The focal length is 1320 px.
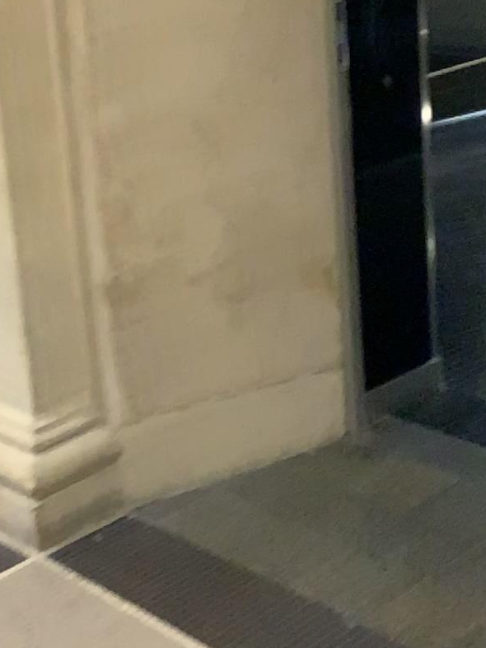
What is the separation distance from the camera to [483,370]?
3.77 metres

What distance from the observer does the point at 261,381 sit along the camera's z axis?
10.8 ft

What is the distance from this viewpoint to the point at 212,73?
2.98 m

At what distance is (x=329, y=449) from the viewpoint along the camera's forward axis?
3378 mm

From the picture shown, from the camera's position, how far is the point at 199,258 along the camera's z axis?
310 cm

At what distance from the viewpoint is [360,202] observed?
10.8ft

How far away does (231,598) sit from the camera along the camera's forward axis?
2772 mm

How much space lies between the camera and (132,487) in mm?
3174

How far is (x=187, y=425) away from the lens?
3.21 metres
